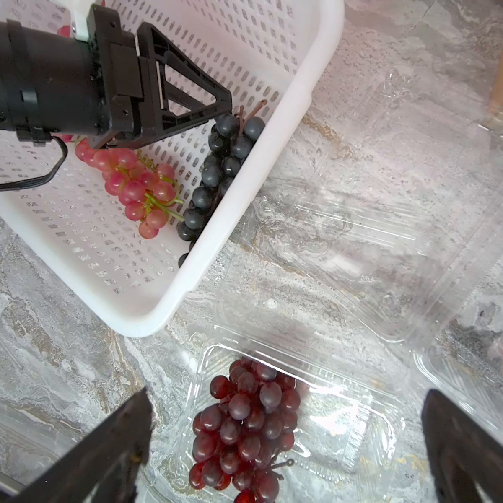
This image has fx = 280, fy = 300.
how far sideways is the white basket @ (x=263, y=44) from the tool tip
Left 1.9 cm.
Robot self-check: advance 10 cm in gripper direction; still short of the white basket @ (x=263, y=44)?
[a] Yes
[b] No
a
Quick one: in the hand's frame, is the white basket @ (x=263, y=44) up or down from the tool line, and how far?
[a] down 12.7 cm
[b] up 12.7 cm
b
